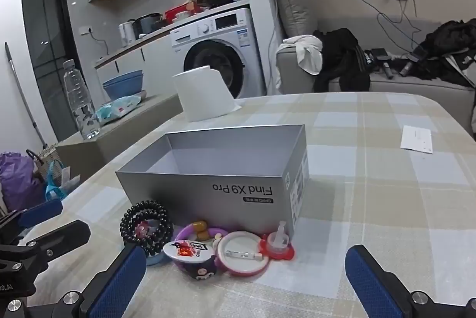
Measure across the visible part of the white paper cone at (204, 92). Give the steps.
True span ~ 11.6 cm
Edges: (180, 101), (226, 85)
Span in pixels = sqrt((226 - 180)**2 + (101 - 85)**2) = 49 px
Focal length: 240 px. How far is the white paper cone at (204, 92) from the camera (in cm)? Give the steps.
Depth = focal length * true span / span in pixels = 240 * 11.6 / 49 = 56.8 cm
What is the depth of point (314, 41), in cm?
105.4
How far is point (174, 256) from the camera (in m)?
0.165
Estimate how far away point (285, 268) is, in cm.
16.8
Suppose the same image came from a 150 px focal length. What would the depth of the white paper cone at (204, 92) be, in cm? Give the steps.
Depth = focal length * true span / span in pixels = 150 * 11.6 / 49 = 35.5 cm
